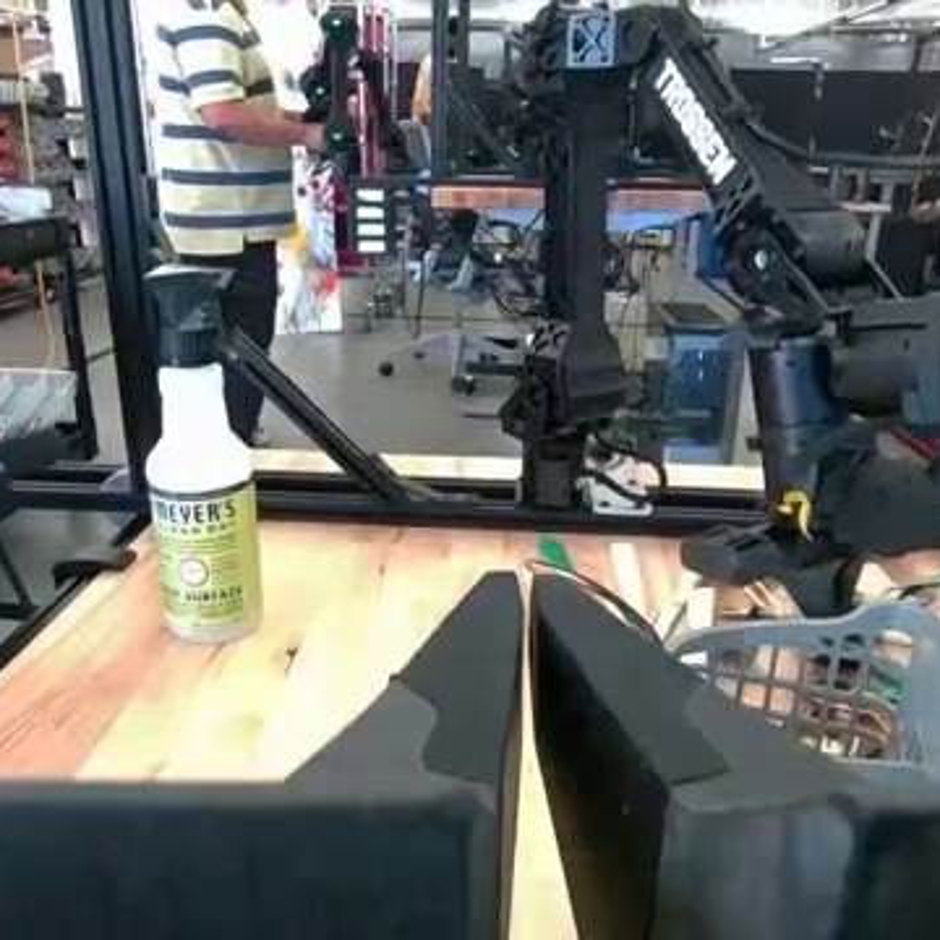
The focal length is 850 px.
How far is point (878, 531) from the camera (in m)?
0.487
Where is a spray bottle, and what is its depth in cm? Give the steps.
Location: (199, 468)
Edges: (174, 263), (219, 639)
Size in pixels = sqrt((219 - 174)^2 + (639 - 263)^2) = 379 px
Actual size ≈ 24.4 cm
Distance from the camera = focal length * actual size / size in pixels = 850 * 24.4 / 379 = 54.7 cm
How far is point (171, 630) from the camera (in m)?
0.586
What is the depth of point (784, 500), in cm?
50.5
